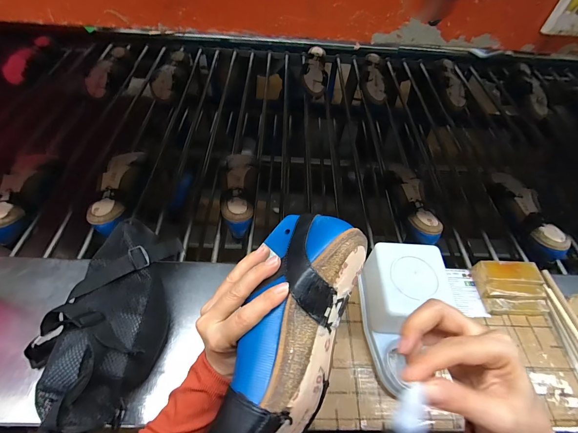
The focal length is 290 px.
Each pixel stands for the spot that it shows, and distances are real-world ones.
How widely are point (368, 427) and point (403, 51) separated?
1236 mm

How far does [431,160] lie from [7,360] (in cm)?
137.0

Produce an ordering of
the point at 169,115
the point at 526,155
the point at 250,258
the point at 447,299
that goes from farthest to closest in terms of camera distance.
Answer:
the point at 526,155 → the point at 169,115 → the point at 447,299 → the point at 250,258

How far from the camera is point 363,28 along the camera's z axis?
0.24 metres

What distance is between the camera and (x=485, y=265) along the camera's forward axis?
1.611ft

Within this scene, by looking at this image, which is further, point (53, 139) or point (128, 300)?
point (53, 139)

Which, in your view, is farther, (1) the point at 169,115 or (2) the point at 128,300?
(1) the point at 169,115

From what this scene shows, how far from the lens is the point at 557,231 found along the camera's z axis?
0.60 meters

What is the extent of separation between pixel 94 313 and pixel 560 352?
0.67 m

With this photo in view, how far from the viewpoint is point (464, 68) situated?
1.16m

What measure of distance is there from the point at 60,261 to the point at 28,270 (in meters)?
0.06

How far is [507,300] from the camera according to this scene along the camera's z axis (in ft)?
1.57

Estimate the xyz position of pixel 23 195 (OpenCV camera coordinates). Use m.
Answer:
(-0.538, -0.042, 0.589)

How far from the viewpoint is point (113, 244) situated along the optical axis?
16.41 inches

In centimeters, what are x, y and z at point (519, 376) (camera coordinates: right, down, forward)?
(15.9, 11.1, 20.1)

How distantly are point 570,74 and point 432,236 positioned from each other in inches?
46.41

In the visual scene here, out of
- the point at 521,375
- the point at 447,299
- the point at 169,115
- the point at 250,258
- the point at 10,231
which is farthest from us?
the point at 169,115

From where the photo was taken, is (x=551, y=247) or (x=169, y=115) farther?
(x=169, y=115)

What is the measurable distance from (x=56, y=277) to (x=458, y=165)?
4.191ft

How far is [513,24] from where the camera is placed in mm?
237

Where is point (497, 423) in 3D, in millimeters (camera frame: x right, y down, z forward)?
(132, 131, 184)

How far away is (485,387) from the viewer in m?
0.20

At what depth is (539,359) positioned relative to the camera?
442mm
